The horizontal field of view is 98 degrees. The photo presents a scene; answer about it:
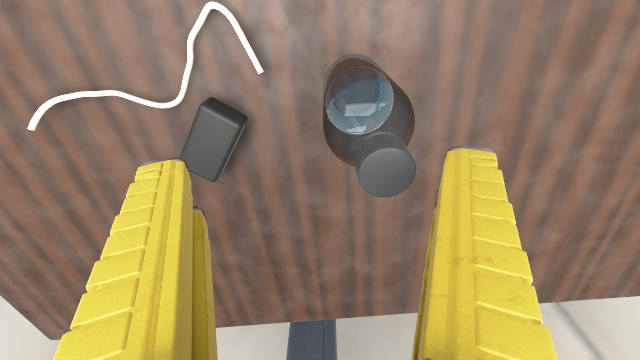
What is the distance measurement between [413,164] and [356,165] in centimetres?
2.9

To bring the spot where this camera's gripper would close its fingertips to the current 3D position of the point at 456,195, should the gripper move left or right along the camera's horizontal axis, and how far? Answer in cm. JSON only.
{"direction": "right", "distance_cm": 5.0}

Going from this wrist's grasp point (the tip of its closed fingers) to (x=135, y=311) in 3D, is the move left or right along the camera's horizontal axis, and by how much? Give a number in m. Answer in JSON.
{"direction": "left", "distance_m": 0.042}

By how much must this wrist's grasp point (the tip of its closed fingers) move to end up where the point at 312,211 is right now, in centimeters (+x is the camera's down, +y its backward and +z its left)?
(4.1, -26.2, 0.9)

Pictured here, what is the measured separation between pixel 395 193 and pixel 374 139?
0.101 feet

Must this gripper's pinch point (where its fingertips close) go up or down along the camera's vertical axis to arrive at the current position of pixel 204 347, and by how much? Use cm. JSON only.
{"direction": "down", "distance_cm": 4.9}

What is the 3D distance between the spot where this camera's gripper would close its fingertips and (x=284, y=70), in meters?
0.21

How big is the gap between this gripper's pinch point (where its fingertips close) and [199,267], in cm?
6.5

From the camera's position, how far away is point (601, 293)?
0.49 meters

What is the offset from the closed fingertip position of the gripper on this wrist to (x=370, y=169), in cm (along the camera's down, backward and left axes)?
(-1.0, 0.4, -2.8)

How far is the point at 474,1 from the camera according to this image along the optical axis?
27.4 centimetres

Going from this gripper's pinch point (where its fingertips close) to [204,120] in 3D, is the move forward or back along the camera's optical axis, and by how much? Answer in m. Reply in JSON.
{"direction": "forward", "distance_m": 0.157}

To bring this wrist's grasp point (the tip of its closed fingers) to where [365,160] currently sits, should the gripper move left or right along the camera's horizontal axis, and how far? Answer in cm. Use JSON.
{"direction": "right", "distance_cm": 2.5}

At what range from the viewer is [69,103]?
1.086 feet

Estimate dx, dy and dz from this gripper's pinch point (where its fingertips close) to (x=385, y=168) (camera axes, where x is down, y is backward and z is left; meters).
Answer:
(-0.010, 0.005, -0.035)

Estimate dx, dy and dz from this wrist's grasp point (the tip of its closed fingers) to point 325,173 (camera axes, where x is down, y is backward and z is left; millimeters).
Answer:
(-13, -229, -9)

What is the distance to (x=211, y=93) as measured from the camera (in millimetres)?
323

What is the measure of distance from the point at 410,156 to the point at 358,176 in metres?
0.03

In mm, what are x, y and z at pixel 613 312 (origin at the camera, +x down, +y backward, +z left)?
(499, -1060, -1104)

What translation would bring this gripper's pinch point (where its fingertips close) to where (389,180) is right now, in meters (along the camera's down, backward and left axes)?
(-0.004, 0.001, -0.038)
